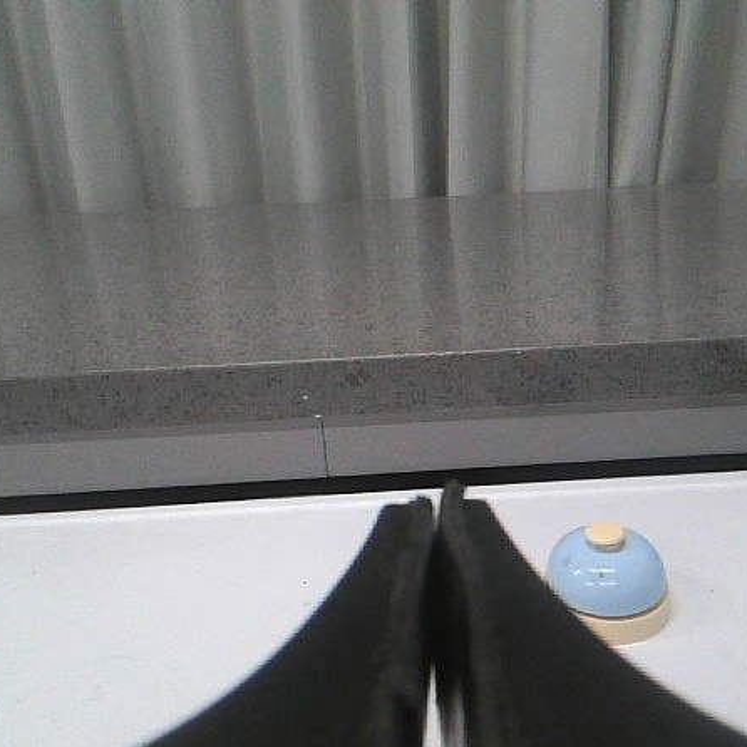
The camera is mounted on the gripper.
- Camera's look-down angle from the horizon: 21 deg
